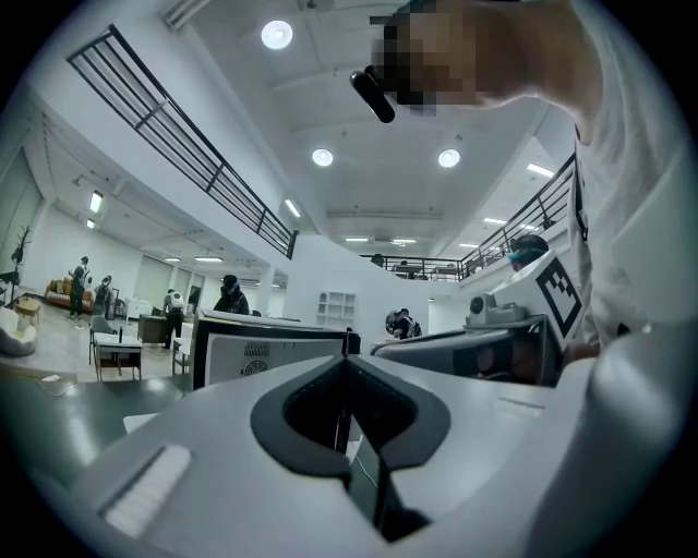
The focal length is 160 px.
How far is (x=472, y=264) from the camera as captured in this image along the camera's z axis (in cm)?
504.5

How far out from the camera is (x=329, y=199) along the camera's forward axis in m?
6.166

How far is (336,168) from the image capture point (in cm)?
476.8

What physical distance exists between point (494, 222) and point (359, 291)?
664.6cm

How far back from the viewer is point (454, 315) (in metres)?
5.324

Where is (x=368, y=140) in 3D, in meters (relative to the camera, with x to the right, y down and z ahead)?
(0.646, -3.689, 3.749)

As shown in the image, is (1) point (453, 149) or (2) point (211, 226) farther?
(1) point (453, 149)

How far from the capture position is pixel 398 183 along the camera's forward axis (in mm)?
5015

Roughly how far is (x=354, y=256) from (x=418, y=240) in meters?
4.933

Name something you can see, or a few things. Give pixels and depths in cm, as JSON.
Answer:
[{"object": "fridge", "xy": [273, 354], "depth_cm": 53.3}]

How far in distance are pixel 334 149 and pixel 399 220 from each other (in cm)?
400.2

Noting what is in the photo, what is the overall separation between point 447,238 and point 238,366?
27.685 ft

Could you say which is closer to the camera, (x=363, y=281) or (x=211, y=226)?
(x=211, y=226)

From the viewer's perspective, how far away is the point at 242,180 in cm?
284.6

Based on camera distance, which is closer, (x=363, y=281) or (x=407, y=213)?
(x=363, y=281)

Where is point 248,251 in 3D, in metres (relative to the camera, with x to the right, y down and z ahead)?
(-2.052, -0.489, 3.194)

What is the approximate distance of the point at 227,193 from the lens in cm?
262.8

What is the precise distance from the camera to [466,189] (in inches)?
177.34
